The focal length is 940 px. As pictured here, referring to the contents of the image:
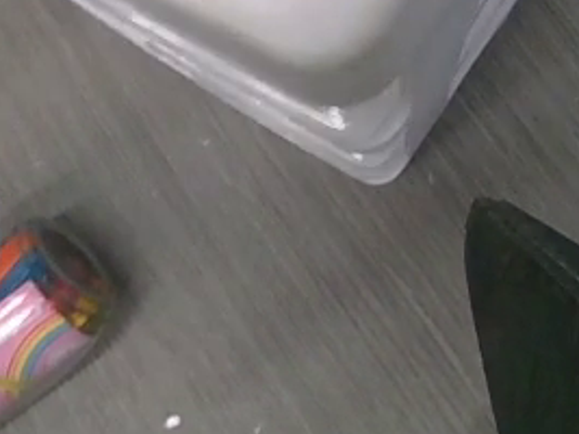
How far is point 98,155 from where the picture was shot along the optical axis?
13.12 inches

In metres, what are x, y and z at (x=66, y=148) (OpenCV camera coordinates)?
(-0.081, -0.025, 0.335)

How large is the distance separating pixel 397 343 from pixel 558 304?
21.3 cm

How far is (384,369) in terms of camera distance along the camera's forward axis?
0.320m

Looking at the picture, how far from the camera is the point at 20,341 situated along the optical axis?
0.292m

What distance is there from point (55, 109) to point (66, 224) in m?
0.042

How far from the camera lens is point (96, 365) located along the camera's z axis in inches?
13.07

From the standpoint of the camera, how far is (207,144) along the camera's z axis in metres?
0.329

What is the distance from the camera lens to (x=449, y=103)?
0.319 meters

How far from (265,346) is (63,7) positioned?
0.465 feet

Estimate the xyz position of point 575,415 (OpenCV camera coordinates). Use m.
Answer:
(0.031, 0.021, 0.106)

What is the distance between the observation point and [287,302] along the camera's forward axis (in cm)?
32.4

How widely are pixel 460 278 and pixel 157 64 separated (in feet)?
0.422

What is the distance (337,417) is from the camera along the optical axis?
322 mm

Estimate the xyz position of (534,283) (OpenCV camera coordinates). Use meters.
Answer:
(0.030, 0.008, 0.117)

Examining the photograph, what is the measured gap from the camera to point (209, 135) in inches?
12.94
